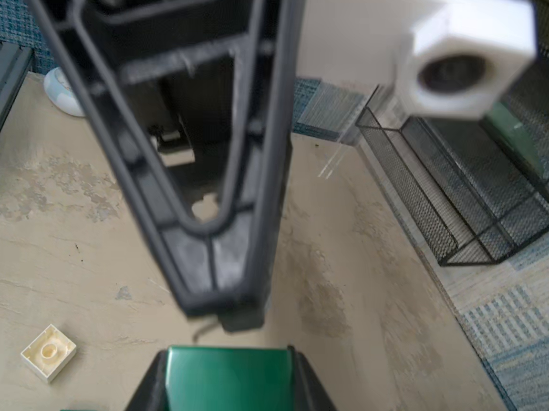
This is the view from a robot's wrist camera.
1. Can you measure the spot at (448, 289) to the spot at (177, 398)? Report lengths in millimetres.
649 millimetres
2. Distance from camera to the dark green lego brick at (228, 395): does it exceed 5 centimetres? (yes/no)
Yes
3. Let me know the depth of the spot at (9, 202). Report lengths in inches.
13.4 inches
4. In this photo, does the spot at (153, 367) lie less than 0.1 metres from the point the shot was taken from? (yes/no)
Yes
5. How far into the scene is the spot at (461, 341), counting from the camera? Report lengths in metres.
0.566 metres
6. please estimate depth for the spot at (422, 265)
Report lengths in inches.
25.4 inches
